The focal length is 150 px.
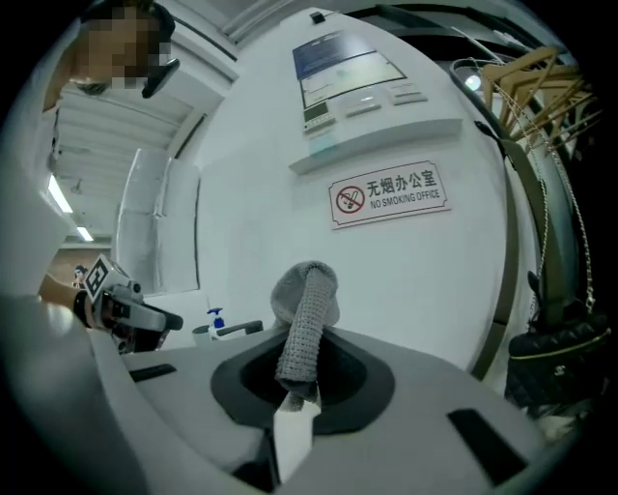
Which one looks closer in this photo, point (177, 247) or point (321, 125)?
point (321, 125)

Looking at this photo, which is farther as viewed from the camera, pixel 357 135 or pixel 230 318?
pixel 230 318

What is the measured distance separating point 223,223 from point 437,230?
67.0cm

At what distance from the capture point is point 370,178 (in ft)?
0.976

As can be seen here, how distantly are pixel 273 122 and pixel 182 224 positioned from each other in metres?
0.617

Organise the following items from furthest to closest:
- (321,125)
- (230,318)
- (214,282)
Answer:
(214,282) → (230,318) → (321,125)

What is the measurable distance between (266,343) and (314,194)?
34.7cm

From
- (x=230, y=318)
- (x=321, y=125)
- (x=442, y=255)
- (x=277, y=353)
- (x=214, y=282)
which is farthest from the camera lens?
(x=214, y=282)

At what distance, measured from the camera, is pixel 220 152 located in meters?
0.603

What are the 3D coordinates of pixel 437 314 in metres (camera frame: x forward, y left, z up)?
(0.217, -0.253, -0.129)

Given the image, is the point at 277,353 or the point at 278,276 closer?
the point at 277,353

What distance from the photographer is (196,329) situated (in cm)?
38.5

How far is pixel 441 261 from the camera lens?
22.4cm

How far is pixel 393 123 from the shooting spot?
0.225 metres

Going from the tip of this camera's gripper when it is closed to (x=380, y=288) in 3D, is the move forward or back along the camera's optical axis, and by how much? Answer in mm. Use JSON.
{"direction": "forward", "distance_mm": 169}

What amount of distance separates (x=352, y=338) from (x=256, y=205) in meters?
0.466

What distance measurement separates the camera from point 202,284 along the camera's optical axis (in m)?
0.592

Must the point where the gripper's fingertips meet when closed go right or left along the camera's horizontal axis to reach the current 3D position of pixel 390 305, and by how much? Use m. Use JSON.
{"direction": "right", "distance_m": 0.172}

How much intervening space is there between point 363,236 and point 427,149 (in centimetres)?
25.7

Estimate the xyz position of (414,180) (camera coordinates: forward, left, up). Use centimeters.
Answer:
(25.3, -22.4, 14.7)

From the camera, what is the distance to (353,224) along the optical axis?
311mm

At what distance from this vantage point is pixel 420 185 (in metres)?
0.247

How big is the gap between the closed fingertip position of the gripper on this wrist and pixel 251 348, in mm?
46

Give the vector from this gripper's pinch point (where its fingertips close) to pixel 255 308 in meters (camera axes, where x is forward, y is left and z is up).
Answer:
(0.319, 0.165, -0.136)

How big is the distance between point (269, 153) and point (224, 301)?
574mm

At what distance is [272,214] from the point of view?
41.6 cm

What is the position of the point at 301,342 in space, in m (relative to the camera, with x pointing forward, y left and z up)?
(0.078, 0.005, -0.056)
